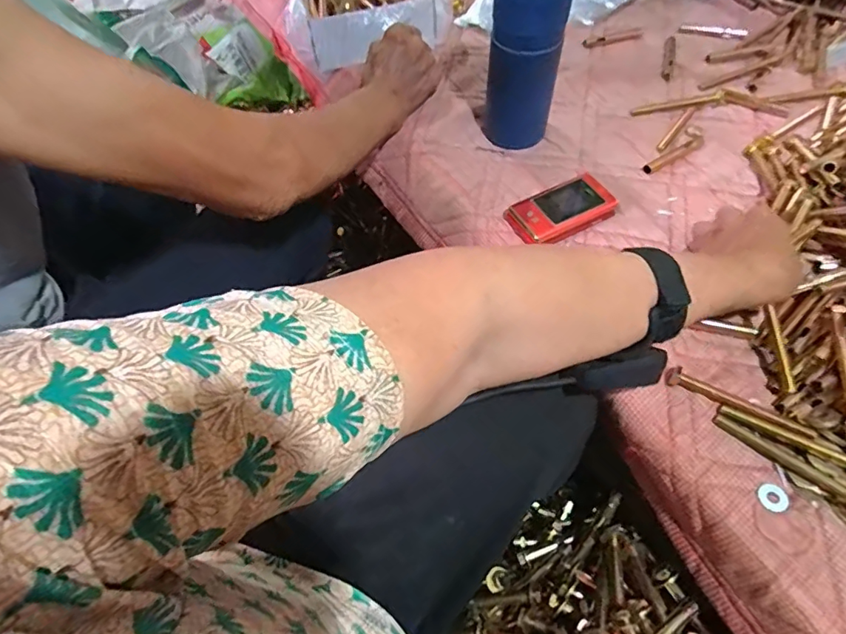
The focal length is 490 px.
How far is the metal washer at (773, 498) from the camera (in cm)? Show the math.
Endpoints: (757, 498), (789, 498)
Actual size ≈ 2.4 cm
Size in pixels = 789 − 757 = 32 px
Distance from the camera = focal length × actual size / size in pixels = 490 × 2.4 / 32 = 36.8 cm
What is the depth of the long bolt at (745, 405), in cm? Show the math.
Endpoints: (665, 375), (816, 433)
Actual size ≈ 13.0 cm
Size in pixels = √((816 − 665)² + (433 − 375)²) = 162 px
Distance from the camera = focal length × actual size / size in pixels = 490 × 13.0 / 162 = 39.3 cm
